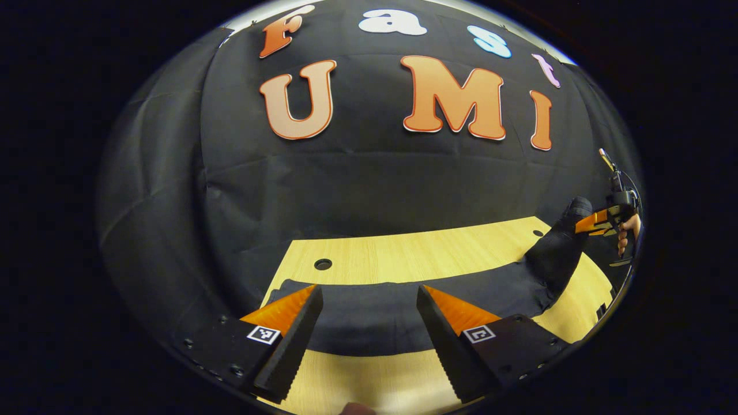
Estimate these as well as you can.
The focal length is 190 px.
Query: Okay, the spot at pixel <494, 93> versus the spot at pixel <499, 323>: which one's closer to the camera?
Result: the spot at pixel <499, 323>
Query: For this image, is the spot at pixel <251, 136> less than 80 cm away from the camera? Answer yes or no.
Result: yes
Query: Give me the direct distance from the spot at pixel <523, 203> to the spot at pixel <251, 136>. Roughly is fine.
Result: 118 cm
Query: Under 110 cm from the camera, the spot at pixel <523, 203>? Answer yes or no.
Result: yes
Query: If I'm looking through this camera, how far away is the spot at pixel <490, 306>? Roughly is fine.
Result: 31 cm
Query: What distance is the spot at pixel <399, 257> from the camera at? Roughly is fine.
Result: 54 cm
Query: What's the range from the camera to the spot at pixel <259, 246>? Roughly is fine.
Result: 70 cm
